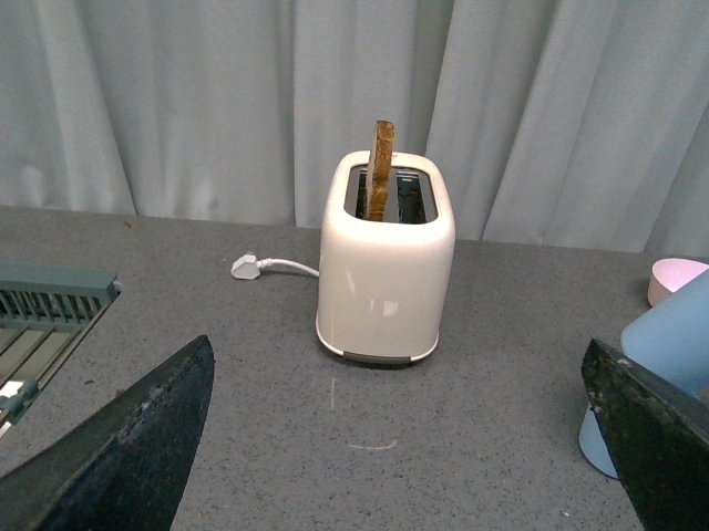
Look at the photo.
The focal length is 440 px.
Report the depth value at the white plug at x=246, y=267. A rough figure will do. Roughly 0.60 m.
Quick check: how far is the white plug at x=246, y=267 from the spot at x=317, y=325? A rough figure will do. I get 0.16 m.
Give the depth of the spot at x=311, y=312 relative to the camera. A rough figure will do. 0.55 m.
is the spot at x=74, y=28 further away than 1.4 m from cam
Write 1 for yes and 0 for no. 0
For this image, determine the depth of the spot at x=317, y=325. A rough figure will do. Close to 0.49 m.
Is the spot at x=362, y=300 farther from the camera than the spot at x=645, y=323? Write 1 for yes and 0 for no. 1
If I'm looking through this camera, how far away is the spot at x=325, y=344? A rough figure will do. Estimated at 0.48 m.
